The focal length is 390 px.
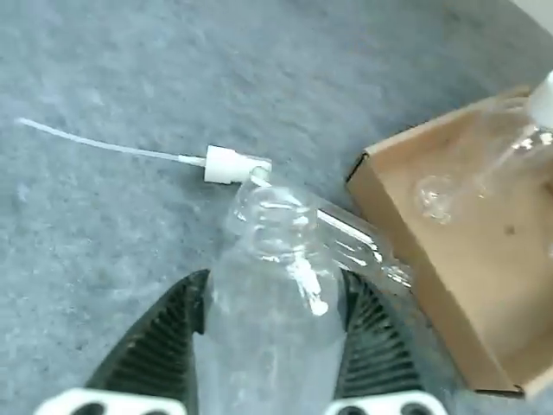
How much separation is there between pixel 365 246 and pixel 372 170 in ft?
0.148

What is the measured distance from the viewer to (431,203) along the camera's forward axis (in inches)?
10.74

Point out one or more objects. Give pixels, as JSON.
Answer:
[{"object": "clear open bottle", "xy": [270, 364]}]

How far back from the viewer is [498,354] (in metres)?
0.238

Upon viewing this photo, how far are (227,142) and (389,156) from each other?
0.109 meters

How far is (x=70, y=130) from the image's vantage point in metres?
0.252

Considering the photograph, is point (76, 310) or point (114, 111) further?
point (114, 111)

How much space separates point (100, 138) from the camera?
0.254 meters

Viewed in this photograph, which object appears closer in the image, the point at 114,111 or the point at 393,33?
the point at 114,111

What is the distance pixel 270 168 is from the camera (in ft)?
0.866

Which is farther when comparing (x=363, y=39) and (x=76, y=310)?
(x=363, y=39)

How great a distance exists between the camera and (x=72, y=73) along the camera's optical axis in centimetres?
27.0

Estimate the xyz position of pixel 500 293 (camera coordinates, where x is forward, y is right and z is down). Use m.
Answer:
(0.254, 0.139, 0.056)

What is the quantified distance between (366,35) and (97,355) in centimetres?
30.8

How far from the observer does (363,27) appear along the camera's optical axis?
337 millimetres

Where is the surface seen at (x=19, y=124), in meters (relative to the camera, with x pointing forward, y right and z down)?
(0.248, -0.170, -0.053)

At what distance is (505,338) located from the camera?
0.796 ft
